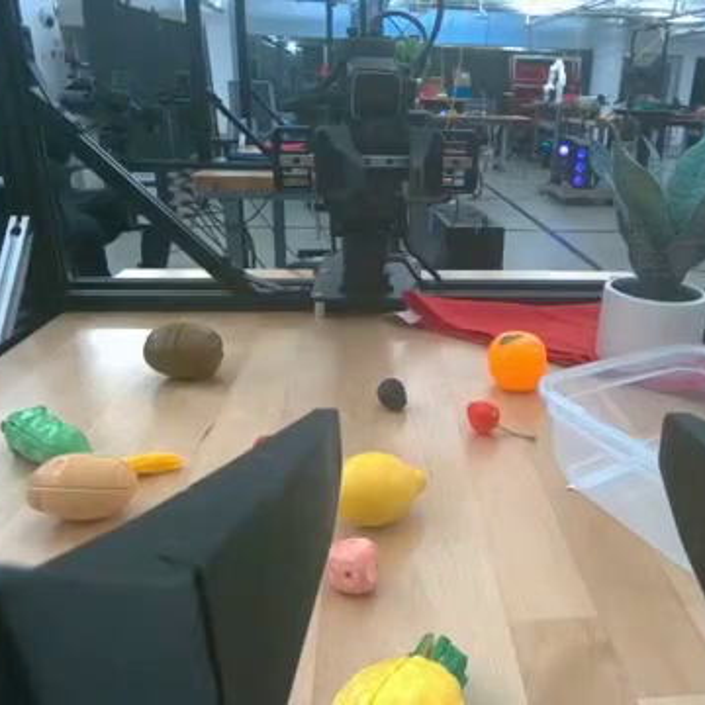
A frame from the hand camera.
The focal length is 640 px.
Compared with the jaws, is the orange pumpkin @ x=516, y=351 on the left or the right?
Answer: Right
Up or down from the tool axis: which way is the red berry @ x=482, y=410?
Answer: Down
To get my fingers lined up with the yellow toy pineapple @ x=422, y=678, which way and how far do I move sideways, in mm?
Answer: Left 17 millimeters
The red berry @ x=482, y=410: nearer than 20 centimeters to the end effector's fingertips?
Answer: No
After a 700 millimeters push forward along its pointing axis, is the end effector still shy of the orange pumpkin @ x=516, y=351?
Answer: No
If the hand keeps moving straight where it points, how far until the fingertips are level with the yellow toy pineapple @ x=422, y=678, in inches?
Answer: 3.3 inches
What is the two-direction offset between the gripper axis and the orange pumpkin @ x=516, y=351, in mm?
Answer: Right 54 millimeters, down 141 millimeters
